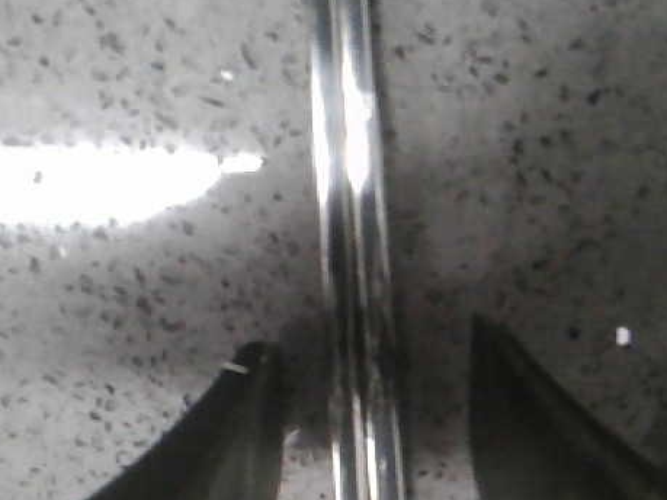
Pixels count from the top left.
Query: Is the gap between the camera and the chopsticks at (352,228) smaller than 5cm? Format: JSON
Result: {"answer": false}
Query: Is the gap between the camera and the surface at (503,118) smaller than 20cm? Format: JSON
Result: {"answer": true}
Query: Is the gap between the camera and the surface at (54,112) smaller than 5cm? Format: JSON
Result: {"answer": false}
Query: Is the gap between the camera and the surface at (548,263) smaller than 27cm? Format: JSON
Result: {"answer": true}
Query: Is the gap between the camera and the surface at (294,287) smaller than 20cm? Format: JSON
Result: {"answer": true}
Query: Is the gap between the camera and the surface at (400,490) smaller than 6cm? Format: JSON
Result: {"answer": false}
